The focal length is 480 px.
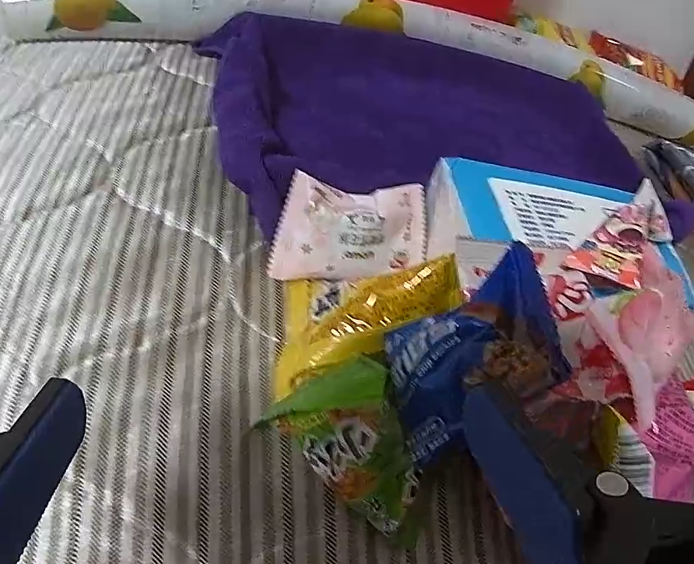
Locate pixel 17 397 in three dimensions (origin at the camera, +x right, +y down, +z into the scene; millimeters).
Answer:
(-134, 51, 160)

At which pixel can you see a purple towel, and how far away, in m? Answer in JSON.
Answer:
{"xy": [400, 98], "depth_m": 0.368}

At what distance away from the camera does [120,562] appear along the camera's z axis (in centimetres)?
13.7

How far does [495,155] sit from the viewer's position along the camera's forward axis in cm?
35.3

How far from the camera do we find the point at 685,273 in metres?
0.23

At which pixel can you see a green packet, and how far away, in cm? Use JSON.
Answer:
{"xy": [355, 439], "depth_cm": 14.3}

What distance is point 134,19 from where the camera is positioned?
323 mm

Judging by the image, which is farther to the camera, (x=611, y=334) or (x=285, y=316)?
(x=285, y=316)

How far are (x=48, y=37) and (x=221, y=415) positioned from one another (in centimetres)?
36.5

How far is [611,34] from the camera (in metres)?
0.57

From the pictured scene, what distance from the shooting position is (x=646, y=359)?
6.18 inches

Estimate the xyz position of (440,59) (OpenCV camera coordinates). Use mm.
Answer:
(90, -198, 393)

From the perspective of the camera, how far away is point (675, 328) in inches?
6.59

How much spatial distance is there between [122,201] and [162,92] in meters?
0.12

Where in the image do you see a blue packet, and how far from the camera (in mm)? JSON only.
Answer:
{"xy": [439, 354], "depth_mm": 145}

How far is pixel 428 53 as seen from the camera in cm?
38.9

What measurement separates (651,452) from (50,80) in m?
0.43

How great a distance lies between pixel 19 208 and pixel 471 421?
0.813ft

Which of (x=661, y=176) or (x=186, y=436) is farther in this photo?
(x=661, y=176)

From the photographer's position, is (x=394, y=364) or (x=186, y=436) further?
(x=186, y=436)
